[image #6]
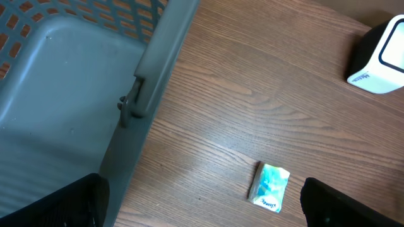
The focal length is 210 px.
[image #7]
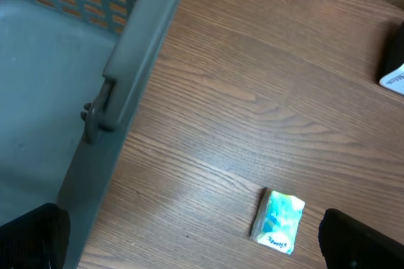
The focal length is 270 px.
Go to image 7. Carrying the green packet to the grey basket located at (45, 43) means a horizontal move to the left in the frame.
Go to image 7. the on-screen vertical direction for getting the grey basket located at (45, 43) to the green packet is down
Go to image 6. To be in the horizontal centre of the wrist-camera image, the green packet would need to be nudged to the left.
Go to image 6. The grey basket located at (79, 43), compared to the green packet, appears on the left side in the image.
